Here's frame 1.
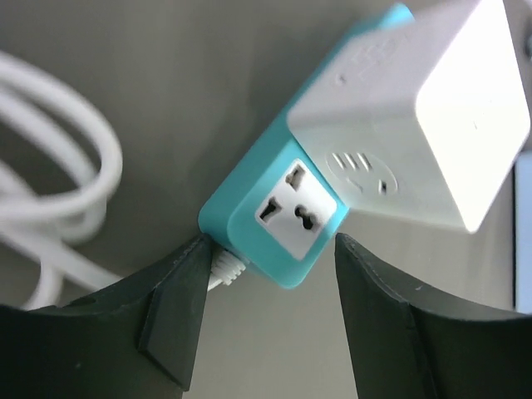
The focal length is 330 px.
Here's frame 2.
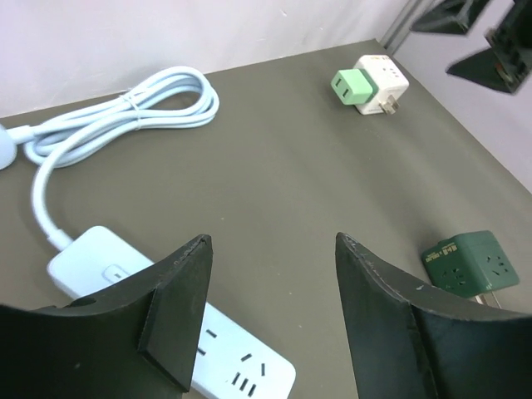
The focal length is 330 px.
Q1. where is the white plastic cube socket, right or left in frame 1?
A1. Right.

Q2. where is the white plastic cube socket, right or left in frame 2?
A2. Right.

